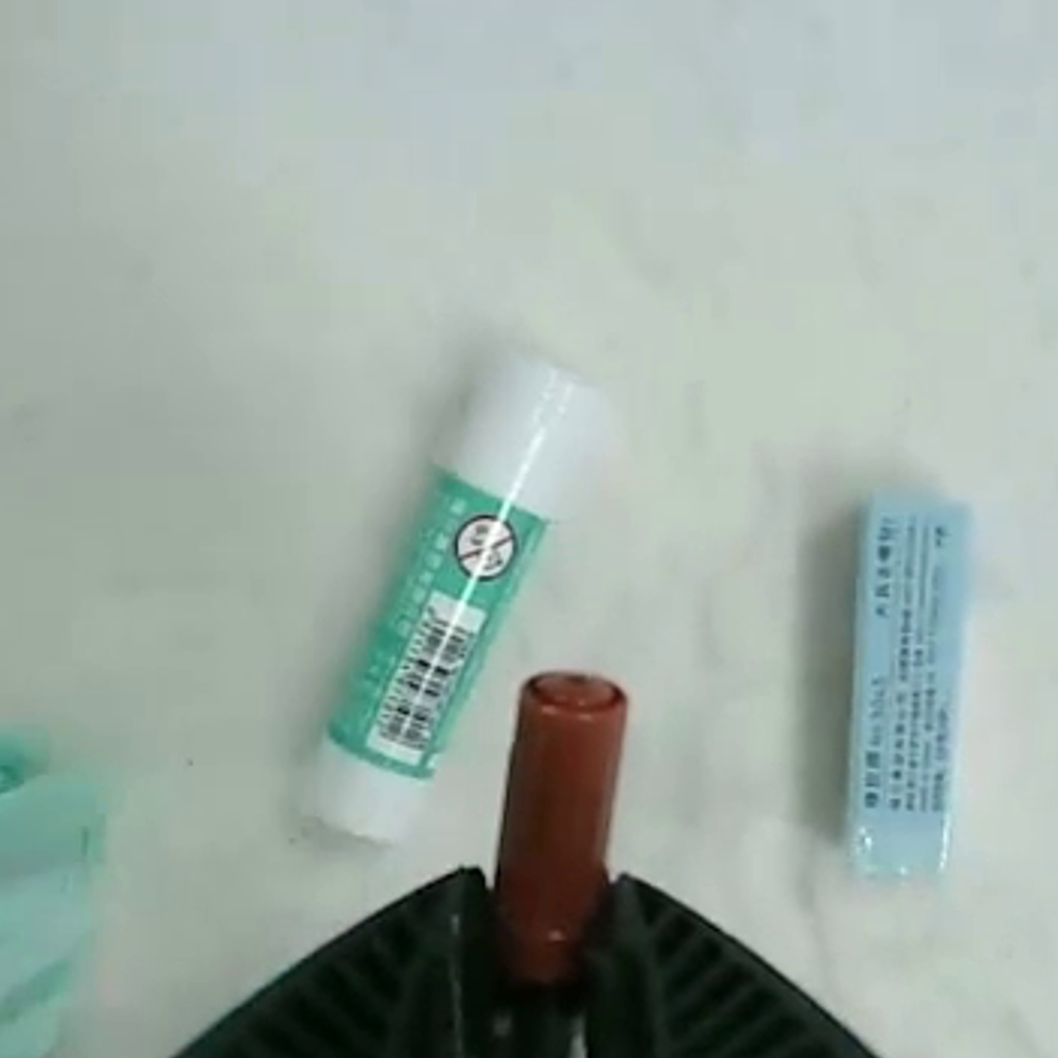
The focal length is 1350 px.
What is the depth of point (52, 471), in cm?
23.4
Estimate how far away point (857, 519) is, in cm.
21.8
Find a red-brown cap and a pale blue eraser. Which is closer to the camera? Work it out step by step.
Red-brown cap: at (565, 788), depth ≈ 12.9 cm
Pale blue eraser: at (911, 691), depth ≈ 20.9 cm
Compare the depths: 12.9 < 20.9
Closer to the camera: red-brown cap
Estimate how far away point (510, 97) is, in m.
0.217
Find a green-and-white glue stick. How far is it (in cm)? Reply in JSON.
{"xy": [447, 595], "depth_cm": 20.9}
